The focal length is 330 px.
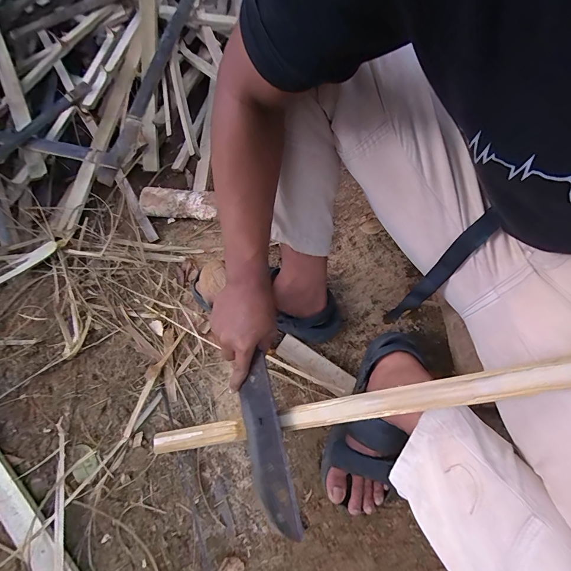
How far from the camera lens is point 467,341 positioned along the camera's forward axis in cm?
49.5

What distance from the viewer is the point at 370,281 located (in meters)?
0.659

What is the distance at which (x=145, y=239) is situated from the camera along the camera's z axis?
2.341 ft

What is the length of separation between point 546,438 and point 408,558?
1.013 feet

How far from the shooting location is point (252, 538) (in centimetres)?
48.5

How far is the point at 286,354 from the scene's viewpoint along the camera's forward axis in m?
0.578

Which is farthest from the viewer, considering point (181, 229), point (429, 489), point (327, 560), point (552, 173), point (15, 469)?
point (181, 229)

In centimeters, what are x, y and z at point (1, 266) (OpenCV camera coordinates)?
(-55.6, -3.8, 64.7)

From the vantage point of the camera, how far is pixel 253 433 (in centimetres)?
42.7

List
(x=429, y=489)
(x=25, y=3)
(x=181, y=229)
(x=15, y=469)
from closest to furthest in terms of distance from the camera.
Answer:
(x=429, y=489), (x=15, y=469), (x=181, y=229), (x=25, y=3)

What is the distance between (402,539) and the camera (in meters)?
0.485

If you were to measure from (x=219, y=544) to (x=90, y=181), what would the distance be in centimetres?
71.6

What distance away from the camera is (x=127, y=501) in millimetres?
505

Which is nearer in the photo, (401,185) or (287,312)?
(401,185)

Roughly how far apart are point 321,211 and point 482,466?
0.352m

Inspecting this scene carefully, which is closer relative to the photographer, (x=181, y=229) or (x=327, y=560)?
(x=327, y=560)

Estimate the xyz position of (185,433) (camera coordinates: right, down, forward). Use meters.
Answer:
(-0.152, 0.226, 0.504)

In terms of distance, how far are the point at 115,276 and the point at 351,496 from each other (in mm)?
573

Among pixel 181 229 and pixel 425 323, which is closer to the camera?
pixel 425 323

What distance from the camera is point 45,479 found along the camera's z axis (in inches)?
20.54

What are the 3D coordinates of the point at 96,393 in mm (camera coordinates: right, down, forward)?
(-328, 188, 574)

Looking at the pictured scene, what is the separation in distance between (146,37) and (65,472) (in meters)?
0.911

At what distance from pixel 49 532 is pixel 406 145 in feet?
2.344
